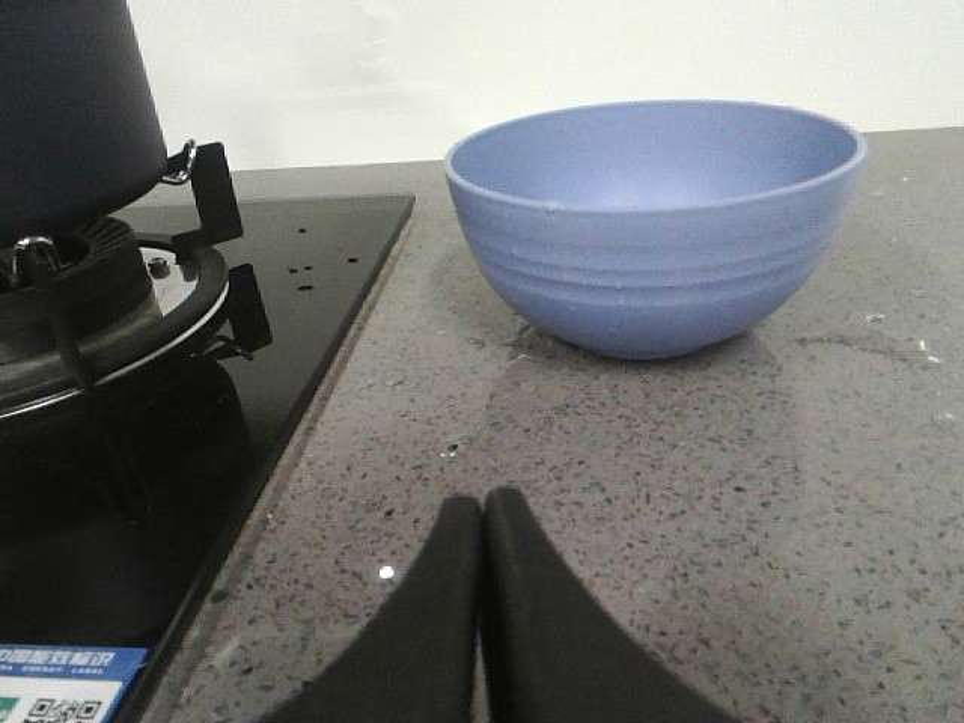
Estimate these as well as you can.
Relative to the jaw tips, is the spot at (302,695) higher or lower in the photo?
In the photo, the spot at (302,695) appears lower than the jaw tips.
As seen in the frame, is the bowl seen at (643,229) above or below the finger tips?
In the frame, the bowl seen at (643,229) is above the finger tips.
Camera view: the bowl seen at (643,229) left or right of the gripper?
Right, judging by the image.
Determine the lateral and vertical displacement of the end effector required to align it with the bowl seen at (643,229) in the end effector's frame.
It's 46 millimetres right and 27 millimetres up.
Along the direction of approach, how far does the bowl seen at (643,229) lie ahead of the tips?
About 113 millimetres, forward only.
